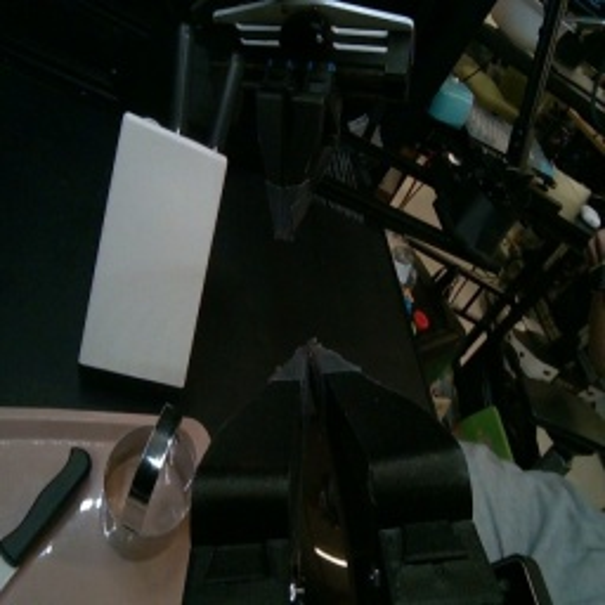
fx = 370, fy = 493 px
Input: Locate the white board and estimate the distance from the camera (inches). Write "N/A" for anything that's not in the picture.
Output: (154, 237), 9.9 inches
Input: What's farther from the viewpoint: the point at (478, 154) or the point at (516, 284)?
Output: the point at (516, 284)
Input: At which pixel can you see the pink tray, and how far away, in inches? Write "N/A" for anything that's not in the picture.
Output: (43, 445), 9.5 inches
